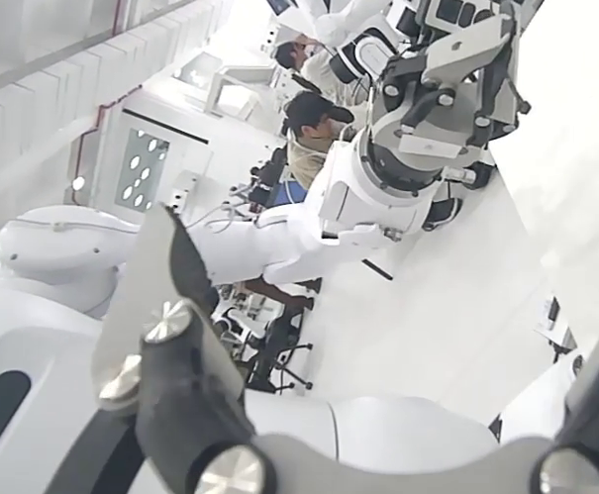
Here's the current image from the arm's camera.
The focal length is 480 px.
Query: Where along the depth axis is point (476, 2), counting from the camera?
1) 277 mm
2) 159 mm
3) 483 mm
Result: 1) 277 mm
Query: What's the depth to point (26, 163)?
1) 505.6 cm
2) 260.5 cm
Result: 1) 505.6 cm
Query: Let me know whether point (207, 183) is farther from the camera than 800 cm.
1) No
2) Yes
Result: 1) No
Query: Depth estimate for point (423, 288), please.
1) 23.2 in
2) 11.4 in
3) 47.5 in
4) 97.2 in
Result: 4) 97.2 in
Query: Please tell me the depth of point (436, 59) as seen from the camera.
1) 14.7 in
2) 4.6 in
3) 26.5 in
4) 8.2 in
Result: 4) 8.2 in
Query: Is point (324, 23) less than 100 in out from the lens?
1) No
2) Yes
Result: 2) Yes
